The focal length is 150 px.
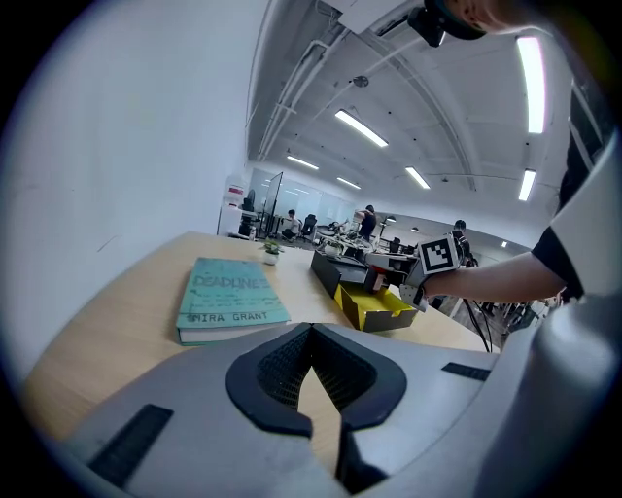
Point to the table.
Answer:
(106, 331)

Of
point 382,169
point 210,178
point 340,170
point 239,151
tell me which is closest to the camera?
point 210,178

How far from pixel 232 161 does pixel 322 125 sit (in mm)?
3152

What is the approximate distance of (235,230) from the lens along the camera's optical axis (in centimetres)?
204.7

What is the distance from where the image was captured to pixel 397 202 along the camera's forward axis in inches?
205.36

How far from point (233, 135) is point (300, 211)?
442.3cm

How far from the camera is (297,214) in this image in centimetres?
573.3

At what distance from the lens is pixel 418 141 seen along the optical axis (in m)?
2.73

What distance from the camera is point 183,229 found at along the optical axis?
686mm

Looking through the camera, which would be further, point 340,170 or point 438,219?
point 340,170

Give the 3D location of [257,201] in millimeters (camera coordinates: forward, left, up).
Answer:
(5338, 2079, 1816)

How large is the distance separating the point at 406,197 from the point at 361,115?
361.5 cm

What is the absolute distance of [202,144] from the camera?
2.109 feet

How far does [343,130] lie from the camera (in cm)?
349.8

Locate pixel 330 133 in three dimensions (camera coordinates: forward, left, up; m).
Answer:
(3.832, -0.620, 3.560)

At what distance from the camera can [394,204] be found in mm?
5287

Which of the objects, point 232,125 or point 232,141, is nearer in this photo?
point 232,125

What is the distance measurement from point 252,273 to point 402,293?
0.36 metres
